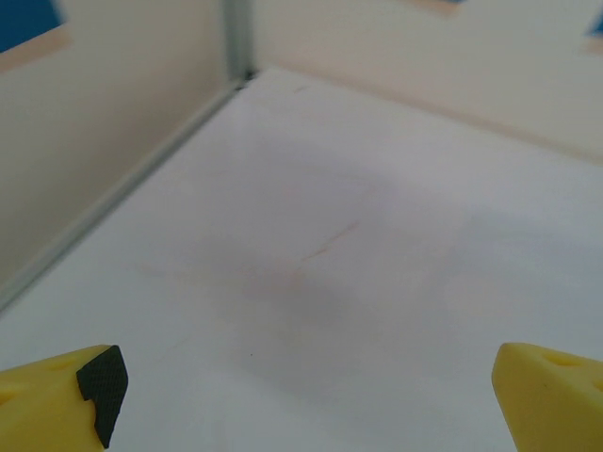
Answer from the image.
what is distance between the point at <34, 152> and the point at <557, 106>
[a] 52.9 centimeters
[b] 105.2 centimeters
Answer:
a
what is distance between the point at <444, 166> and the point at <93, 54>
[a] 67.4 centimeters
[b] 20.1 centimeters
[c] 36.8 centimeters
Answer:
c
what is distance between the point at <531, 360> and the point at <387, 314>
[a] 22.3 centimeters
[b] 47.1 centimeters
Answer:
a
